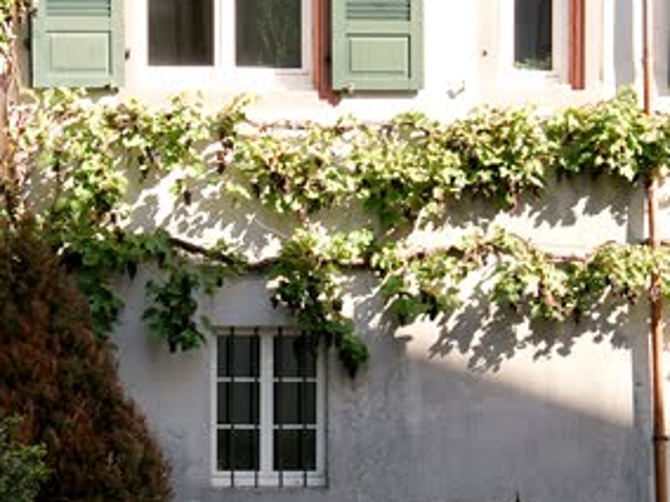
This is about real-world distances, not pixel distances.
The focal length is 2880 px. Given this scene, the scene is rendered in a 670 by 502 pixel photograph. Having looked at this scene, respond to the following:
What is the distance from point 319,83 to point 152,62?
1.09 meters

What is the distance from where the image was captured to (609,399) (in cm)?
1844

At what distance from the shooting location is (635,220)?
18527 mm

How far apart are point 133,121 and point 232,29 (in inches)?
38.8

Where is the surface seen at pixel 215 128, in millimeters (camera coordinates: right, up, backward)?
(-749, 772, -18071)

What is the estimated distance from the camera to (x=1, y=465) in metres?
13.5

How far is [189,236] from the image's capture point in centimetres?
1814

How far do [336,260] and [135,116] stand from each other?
5.08ft

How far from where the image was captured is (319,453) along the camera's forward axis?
18.2 m

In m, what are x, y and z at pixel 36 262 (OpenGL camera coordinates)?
(-1.81, -0.07, -17.40)

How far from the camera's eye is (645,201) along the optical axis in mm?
18512

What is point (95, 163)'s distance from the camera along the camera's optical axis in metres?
17.9

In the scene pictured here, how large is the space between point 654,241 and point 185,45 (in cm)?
326

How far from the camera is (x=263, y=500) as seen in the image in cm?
1809

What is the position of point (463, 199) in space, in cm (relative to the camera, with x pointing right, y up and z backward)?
(82, 33, -1833)

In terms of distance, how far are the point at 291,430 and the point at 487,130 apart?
2.27 m

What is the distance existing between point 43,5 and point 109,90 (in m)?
0.68

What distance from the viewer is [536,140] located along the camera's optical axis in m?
18.2
